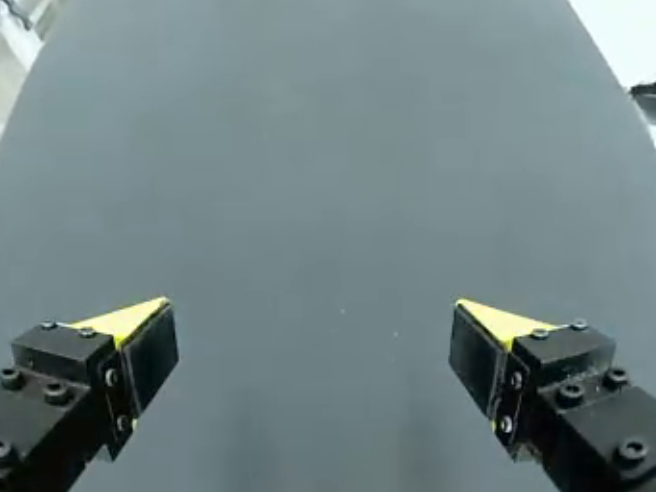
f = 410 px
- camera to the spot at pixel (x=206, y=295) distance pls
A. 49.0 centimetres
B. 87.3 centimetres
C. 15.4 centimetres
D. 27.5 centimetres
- D. 27.5 centimetres
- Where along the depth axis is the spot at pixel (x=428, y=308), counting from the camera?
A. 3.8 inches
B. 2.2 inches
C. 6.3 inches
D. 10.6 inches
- D. 10.6 inches
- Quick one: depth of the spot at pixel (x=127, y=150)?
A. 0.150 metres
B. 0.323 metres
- B. 0.323 metres
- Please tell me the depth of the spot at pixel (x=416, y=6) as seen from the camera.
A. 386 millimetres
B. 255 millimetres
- A. 386 millimetres
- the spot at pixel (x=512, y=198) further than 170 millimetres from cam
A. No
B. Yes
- B. Yes
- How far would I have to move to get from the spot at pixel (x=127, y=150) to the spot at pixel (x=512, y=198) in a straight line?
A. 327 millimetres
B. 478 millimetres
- A. 327 millimetres
